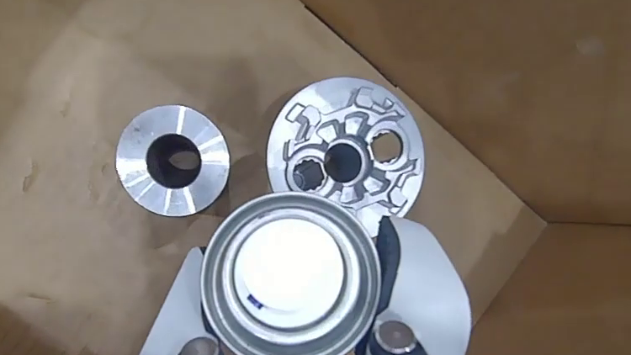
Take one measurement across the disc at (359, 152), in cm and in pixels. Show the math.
Real size ~ 6.9 cm
Edges: (276, 117), (422, 179)
Apparent size = sqrt((422 - 276)**2 + (179 - 117)**2) = 159 px
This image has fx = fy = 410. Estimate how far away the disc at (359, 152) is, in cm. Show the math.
Distance = focal length * real size / apparent size = 410 * 6.9 / 159 = 17.8 cm
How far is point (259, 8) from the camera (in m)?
0.19
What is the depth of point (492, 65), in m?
0.15
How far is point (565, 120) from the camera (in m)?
0.15
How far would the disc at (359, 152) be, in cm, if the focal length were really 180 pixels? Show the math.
Distance = focal length * real size / apparent size = 180 * 6.9 / 159 = 7.8 cm
